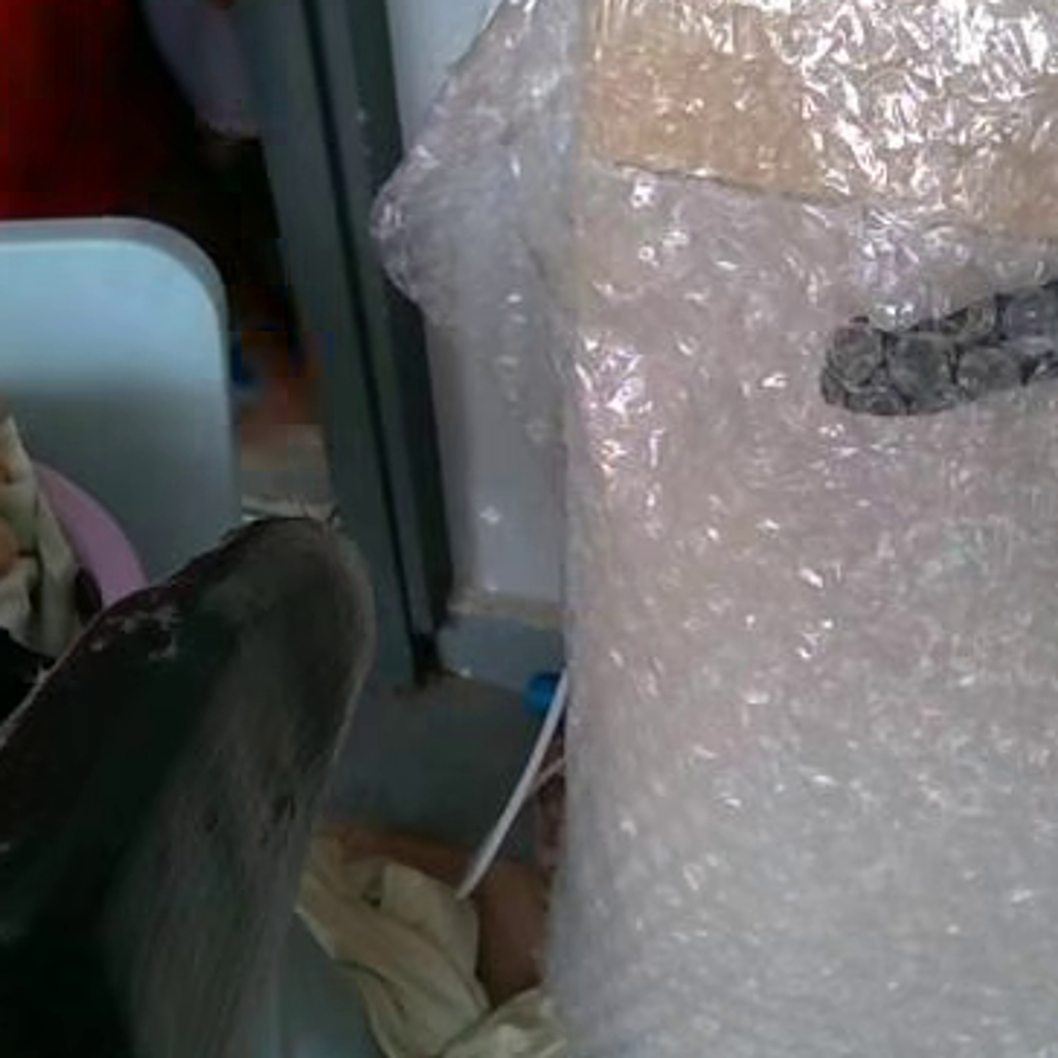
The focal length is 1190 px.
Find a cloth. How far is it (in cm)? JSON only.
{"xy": [475, 1056], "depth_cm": 84.9}
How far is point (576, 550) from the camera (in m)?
0.257
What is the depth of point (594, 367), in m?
0.224
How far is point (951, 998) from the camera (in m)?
0.262
